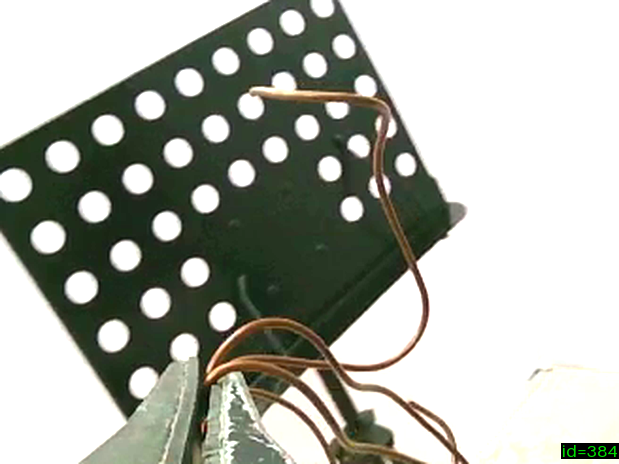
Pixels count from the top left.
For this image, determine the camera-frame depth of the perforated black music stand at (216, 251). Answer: 58.8 centimeters or so.
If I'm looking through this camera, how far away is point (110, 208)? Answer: Roughly 53.7 centimeters from the viewpoint.
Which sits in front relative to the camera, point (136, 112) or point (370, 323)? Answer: The nearer one is point (136, 112).
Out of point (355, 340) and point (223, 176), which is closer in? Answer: Point (223, 176) is closer to the camera.
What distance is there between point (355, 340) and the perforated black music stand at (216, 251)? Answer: The distance is about 44.7 centimeters.
